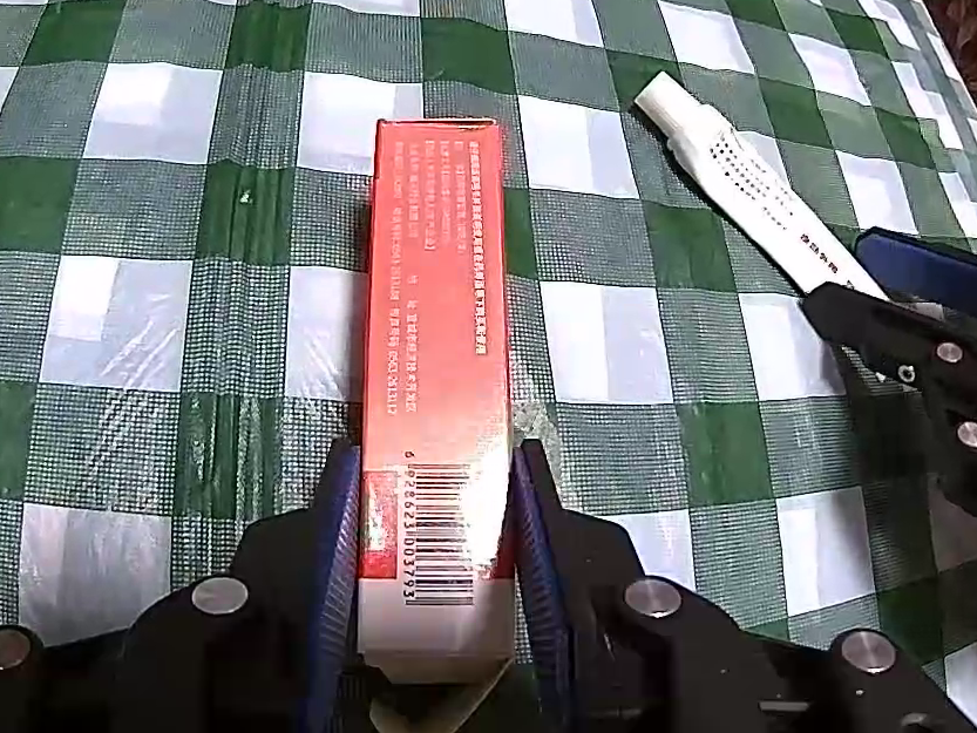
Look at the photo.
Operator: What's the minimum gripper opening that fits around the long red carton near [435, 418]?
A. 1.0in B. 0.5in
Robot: A.
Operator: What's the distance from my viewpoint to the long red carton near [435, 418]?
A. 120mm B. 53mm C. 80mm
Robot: A.
